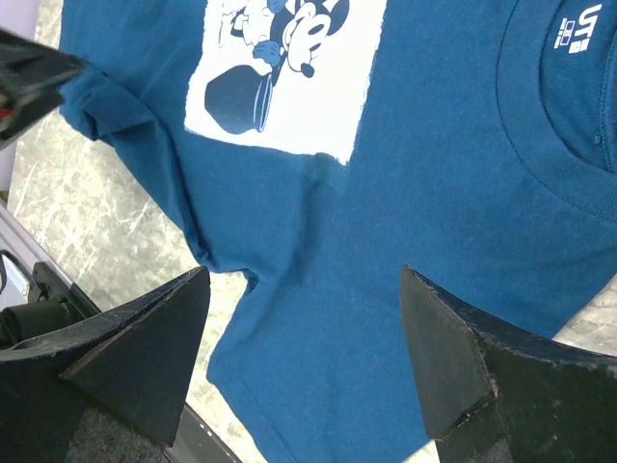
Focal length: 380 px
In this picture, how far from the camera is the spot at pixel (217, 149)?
Roughly 339 millimetres from the viewpoint.
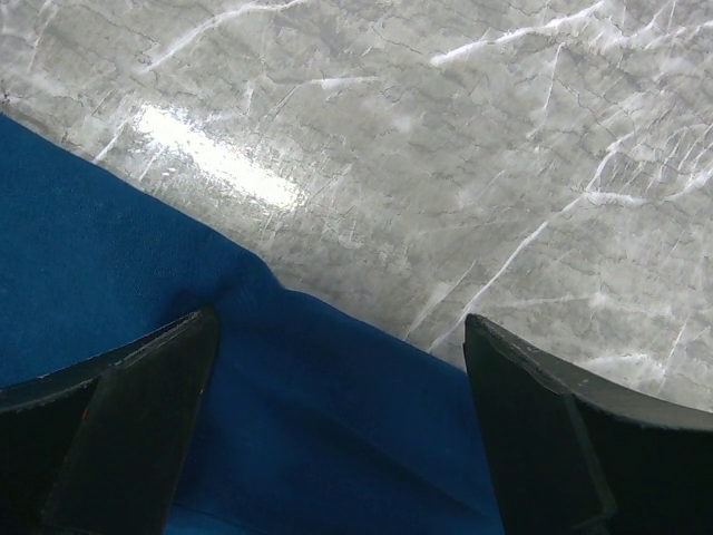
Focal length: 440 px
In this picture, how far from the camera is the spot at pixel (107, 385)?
Roughly 86 millimetres from the viewpoint.
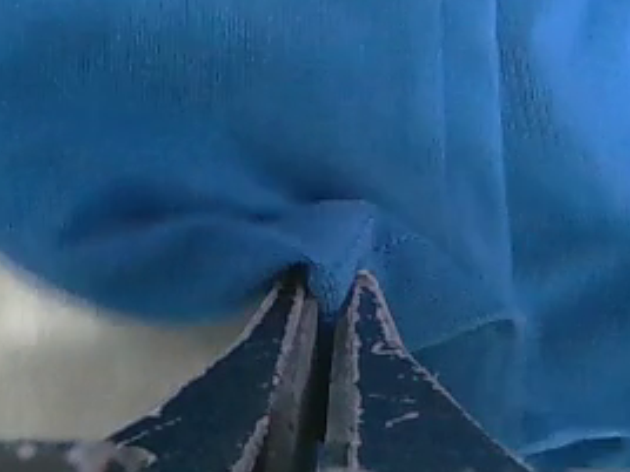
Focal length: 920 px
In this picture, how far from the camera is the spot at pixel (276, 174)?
Roughly 169 millimetres from the viewpoint.
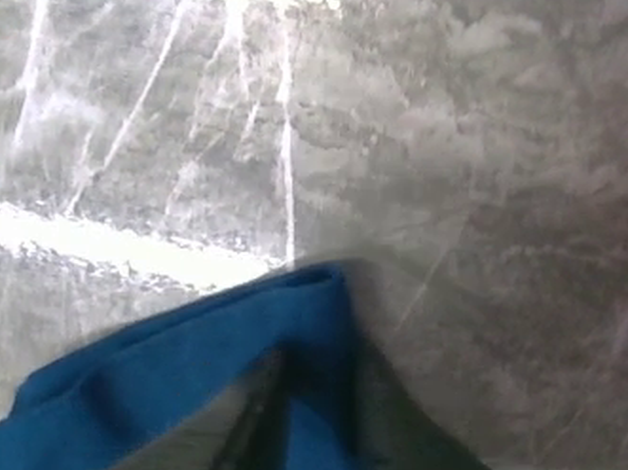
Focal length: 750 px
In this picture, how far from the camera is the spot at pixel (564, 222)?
Roughly 132 millimetres from the viewpoint.
